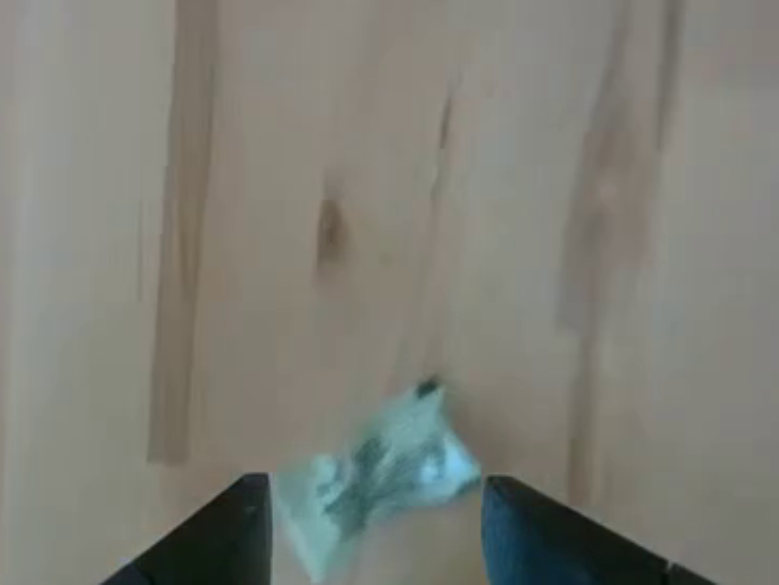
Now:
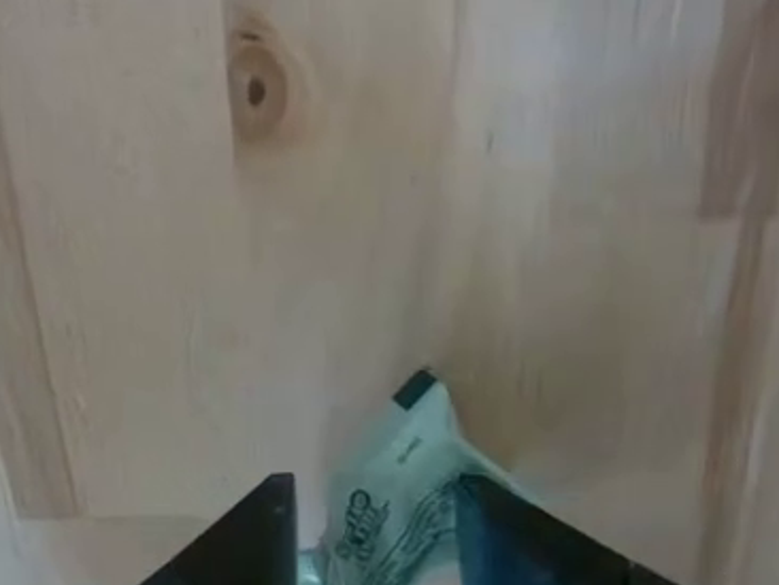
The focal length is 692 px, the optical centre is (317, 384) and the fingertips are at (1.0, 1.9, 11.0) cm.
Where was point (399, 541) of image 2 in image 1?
[388, 465]
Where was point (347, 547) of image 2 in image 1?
[358, 460]
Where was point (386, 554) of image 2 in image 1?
[379, 470]
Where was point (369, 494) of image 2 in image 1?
[379, 440]
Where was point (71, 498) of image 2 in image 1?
[183, 450]
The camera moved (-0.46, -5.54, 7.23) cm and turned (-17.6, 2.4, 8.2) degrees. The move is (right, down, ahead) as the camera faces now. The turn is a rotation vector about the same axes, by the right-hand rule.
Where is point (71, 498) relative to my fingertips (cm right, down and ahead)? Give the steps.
In image 1: (183, 450)
Lens distortion: small
Without the rotation = (183, 450) rotated by (17.6, -2.4, -8.2) degrees = (146, 257)
Disparity in y = 257 - 498 = -241 px
Pixels from centre = 257 - 384 = -127 px
Depth = (focal length · move down - pixels from centre · move ahead) / disparity = (692 · (-5.54) - (-127) · 7.23) / (-241) = (-3833.68 - (-918.21)) / (-241) = -2915.47 / (-241) = 12.1 cm
Right of the camera = (x - centre x) · depth / focal length = (71 - 317) · 12.1 / 692 = -4.3 cm
Down from the camera = (y - centre y) · depth / focal length = (498 - 384) · 12.1 / 692 = 2.0 cm
From the fingertips = (right, down, depth) - fingertips = (-4.3, 2.0, 12.1) - (1.0, 1.9, 11.0) = (-5.3, 0.1, 1.1) cm
Between the fingers? no
